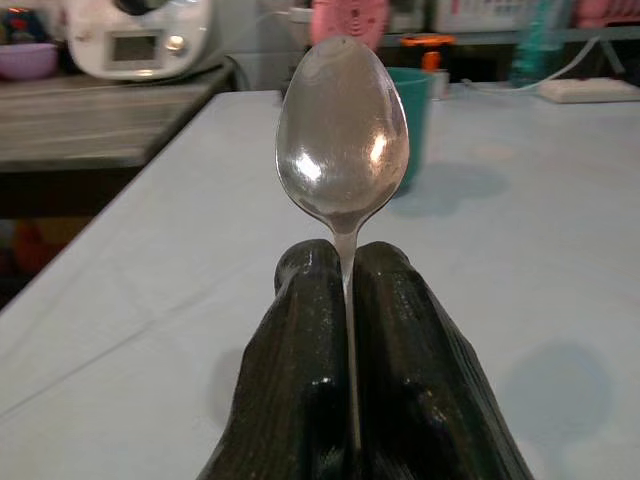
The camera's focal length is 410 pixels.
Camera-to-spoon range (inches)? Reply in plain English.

The range from the camera to the spoon is 4.6 inches.

